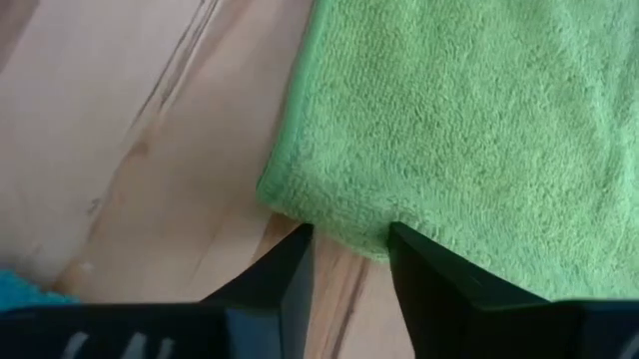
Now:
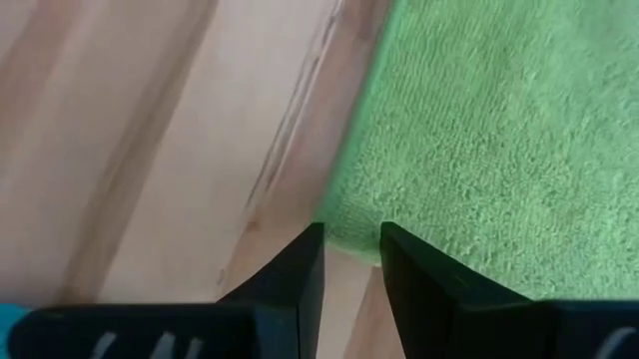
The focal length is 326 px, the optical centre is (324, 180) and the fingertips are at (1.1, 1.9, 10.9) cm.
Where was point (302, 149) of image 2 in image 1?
[204, 66]
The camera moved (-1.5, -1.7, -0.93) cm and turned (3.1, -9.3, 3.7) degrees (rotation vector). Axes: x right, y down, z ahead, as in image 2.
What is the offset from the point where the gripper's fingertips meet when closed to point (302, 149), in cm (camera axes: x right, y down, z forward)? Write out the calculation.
In image 1: (204, 66)
Lens distortion: small
Corrected for the turn = (204, 66) rotated by (-3.1, 9.3, -3.7) degrees = (257, 96)
Parallax in y = 96 - 149 = -53 px
Pixels from centre = 96 - 180 = -84 px
Depth = (focal length * move down - pixels from centre * move ahead) / parallax = (326 * (-1.7) - (-84) * (-0.93)) / (-53) = (-554.2 - 78.12) / (-53) = -632.32 / (-53) = 11.9 cm
Right of the camera = (x - centre x) * depth / focal length = (302 - 324) * 11.9 / 326 = -0.8 cm
Down from the camera = (y - centre y) * depth / focal length = (149 - 180) * 11.9 / 326 = -1.1 cm
Offset = (right, down, depth) - fingertips = (-0.8, -1.1, 11.9) - (1.1, 1.9, 10.9) = (-1.9, -3.0, 1.0) cm
Between the fingers? no
